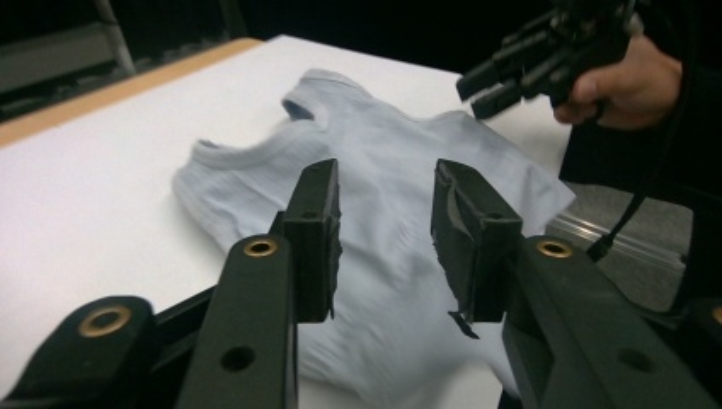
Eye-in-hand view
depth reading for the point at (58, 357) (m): 0.051
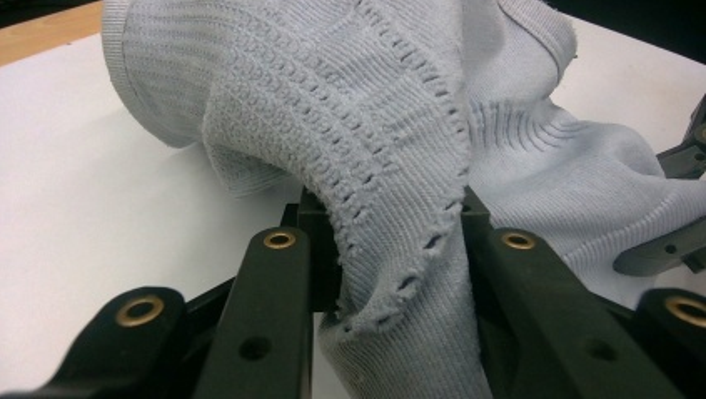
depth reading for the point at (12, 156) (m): 0.218
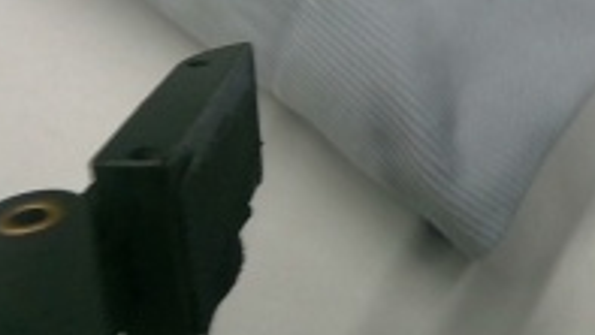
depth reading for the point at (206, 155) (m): 0.081
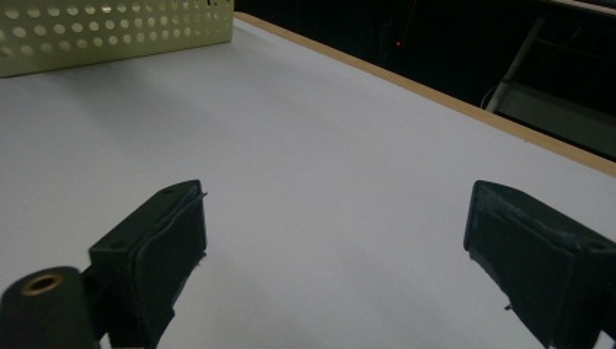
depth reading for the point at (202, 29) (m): 0.408
